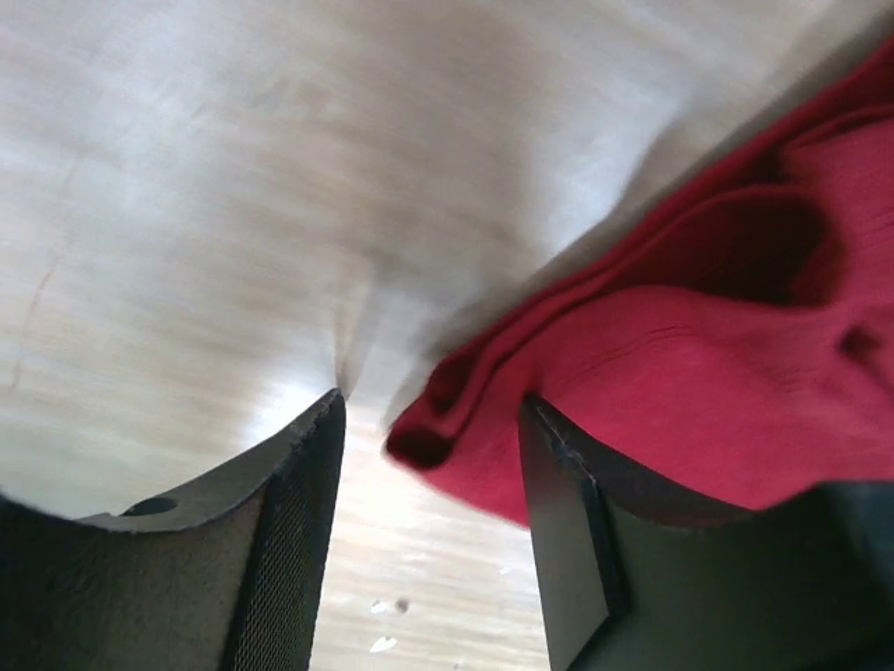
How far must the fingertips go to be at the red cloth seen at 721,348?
7.4 cm
